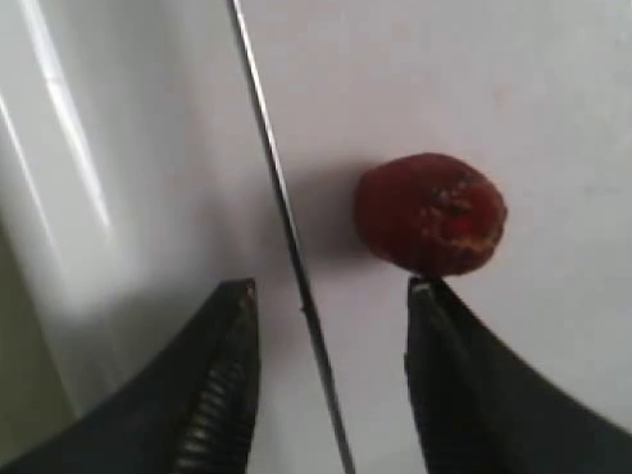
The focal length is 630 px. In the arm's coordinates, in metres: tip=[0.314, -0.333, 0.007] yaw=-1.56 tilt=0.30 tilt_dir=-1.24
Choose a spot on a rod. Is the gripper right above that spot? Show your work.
Rod: at (307, 310)
Going straight down, the gripper lands at: (312, 285)
Error right in the picture ≈ -0.001 m
Error up in the picture ≈ -0.005 m
Picture right, in the arm's axes = (cos(yaw), sin(yaw)) = (cos(-1.56), sin(-1.56)) = (0.011, -1.000)
Picture up, in the arm's axes = (-sin(yaw), cos(yaw)) = (1.000, 0.011)
Move = error right · picture right + error up · picture up = -0.001 · (0.011, -1.000) + (-0.005) · (1.000, 0.011) = (-0.005, 0.001) m
Goal = tip + move = (0.314, -0.333) + (-0.005, 0.001) = (0.309, -0.332) m
Length of the move = √((-0.005)² + 0.001²) = 0.005 m
Lined up (within 0.02 m)? 0.005 < 0.02, so yes
